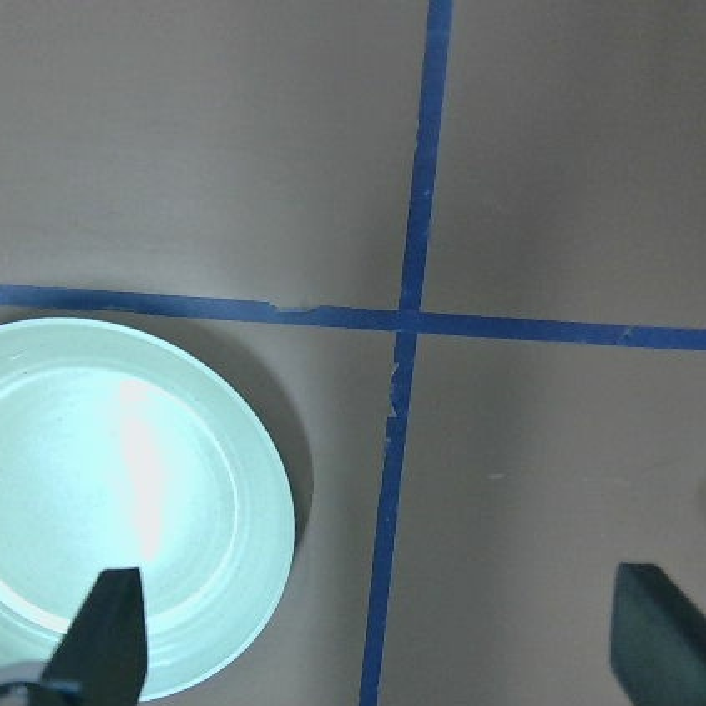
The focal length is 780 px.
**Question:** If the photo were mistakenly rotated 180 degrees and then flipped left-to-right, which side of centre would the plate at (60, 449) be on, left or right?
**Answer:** left

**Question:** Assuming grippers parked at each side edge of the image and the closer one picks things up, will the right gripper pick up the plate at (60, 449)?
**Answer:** no

